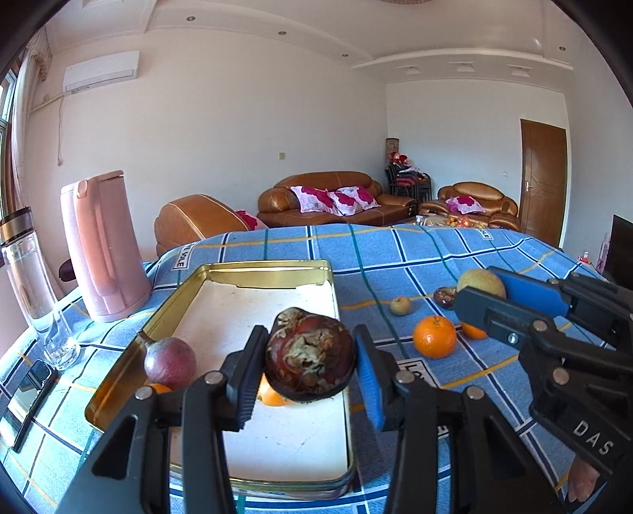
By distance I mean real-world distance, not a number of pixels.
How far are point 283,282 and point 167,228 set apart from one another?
146.5 cm

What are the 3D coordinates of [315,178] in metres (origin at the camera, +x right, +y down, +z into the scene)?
(0.068, -1.155, 2.874)

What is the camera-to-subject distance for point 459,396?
0.07 metres

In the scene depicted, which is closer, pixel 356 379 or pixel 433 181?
pixel 356 379

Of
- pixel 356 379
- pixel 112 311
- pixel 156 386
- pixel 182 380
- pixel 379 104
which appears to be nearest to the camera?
pixel 156 386

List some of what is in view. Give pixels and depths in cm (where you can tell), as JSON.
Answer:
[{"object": "glass bottle", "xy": [34, 289]}, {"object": "phone", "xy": [28, 397]}, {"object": "small yellow fruit", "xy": [400, 305], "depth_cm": 28.6}, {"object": "purple passion fruit", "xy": [170, 363], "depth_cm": 16.6}, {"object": "dark mangosteen", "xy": [309, 360], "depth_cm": 9.2}, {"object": "pink kettle", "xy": [104, 247]}]

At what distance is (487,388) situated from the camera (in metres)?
0.16

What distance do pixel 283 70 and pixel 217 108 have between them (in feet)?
3.57

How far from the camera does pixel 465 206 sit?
2715mm

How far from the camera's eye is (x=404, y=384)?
0.238 ft

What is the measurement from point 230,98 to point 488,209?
141.86 inches

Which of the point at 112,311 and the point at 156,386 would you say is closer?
the point at 156,386

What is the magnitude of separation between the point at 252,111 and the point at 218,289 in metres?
2.73

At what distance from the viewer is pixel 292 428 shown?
0.509 feet

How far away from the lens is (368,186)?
3.40 meters

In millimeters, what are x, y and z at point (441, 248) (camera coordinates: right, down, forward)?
(245, -42, 401)

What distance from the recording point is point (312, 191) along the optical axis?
2.49 meters

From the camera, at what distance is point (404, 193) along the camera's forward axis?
3.65 m
